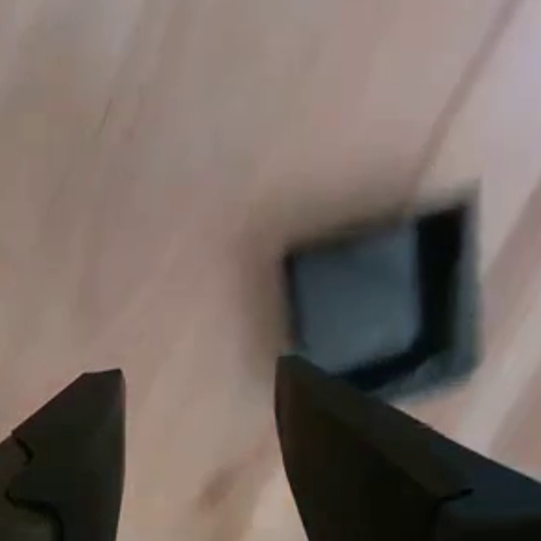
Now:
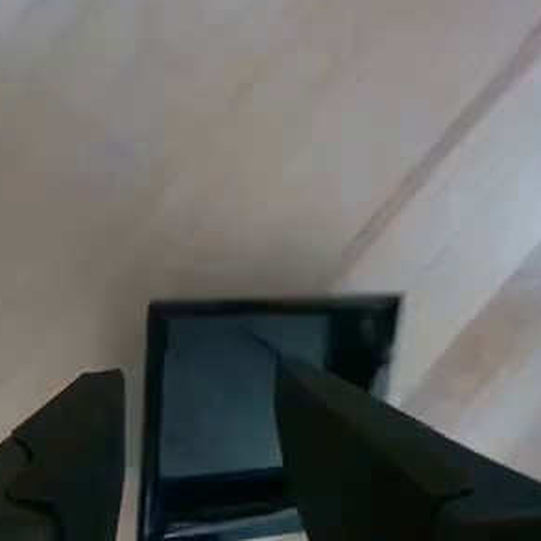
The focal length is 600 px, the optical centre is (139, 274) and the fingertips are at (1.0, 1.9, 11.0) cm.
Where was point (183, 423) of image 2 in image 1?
[321, 333]
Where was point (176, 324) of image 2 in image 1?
[300, 264]
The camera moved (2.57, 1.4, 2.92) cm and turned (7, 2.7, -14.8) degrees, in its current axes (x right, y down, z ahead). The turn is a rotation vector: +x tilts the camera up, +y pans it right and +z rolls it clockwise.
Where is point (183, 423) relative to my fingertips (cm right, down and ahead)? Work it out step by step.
Same point in image 1: (321, 333)
Lens distortion: small
Without the rotation = (321, 333) rotated by (-7, -2.7, 14.8) degrees = (264, 448)
Disparity in x = 264 - 183 = 81 px
Pixels from centre = 264 - 139 = 125 px
Depth = (focal length * move right - pixels from centre * move ahead) / disparity = (600 * 2.57 - 125 * 2.92) / 81 = (1542 - 365) / 81 = 1177 / 81 = 14.5 cm
Right of the camera = (x - centre x) * depth / focal length = (183 - 139) * 14.5 / 600 = 1.1 cm
Down from the camera = (y - centre y) * depth / focal length = (423 - 274) * 14.5 / 600 = 3.6 cm
From the fingertips = (right, down, depth) - fingertips = (1.1, 3.6, 14.5) - (1.0, 1.9, 11.0) = (0.1, 1.7, 3.5) cm
Between the fingers? no
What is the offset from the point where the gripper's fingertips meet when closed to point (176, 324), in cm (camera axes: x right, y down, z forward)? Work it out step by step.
Same point in image 1: (300, 264)
Lens distortion: small
Without the rotation = (300, 264) rotated by (-7, -2.7, 14.8) degrees = (260, 374)
Disparity in x = 260 - 176 = 84 px
Pixels from centre = 260 - 139 = 121 px
Depth = (focal length * move right - pixels from centre * move ahead) / disparity = (600 * 2.57 - 121 * 2.92) / 84 = (1542 - 353.32) / 84 = 1188.68 / 84 = 14.2 cm
Right of the camera = (x - centre x) * depth / focal length = (176 - 139) * 14.2 / 600 = 0.9 cm
Down from the camera = (y - centre y) * depth / focal length = (324 - 274) * 14.2 / 600 = 1.2 cm
From the fingertips = (right, down, depth) - fingertips = (0.9, 1.2, 14.2) - (1.0, 1.9, 11.0) = (-0.1, -0.7, 3.2) cm
Between the fingers? no
